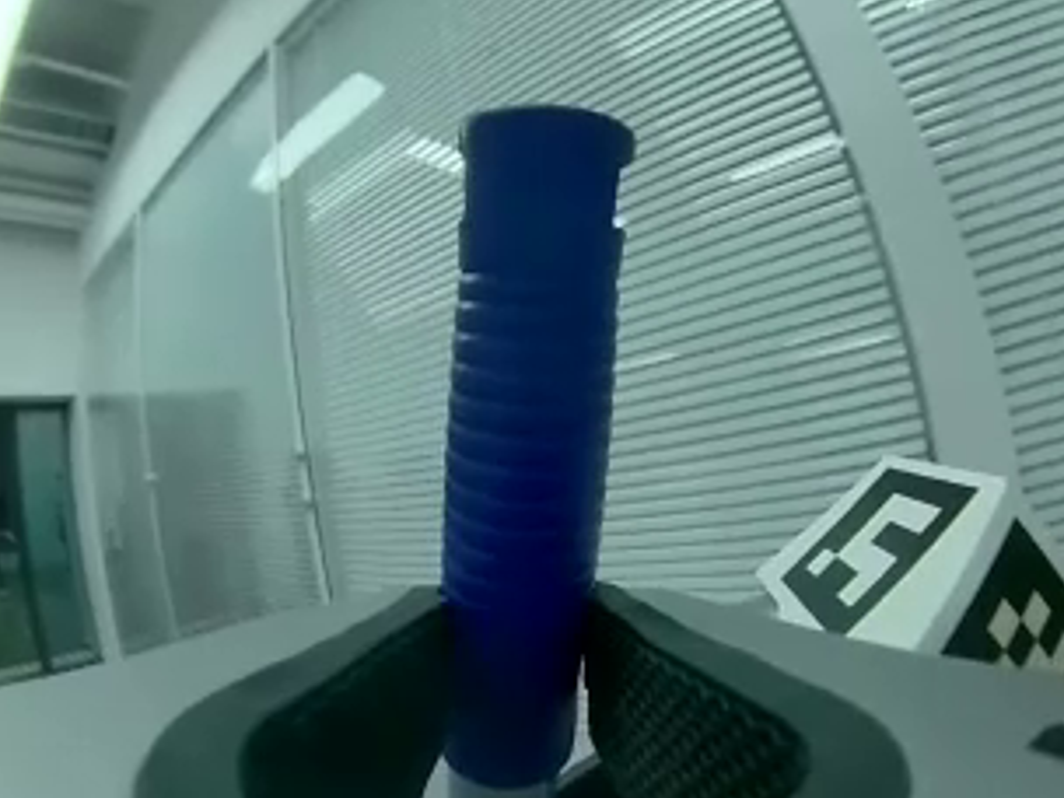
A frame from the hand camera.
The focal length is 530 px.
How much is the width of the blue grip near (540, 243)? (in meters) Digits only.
0.026
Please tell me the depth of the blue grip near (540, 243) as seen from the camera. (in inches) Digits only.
3.1
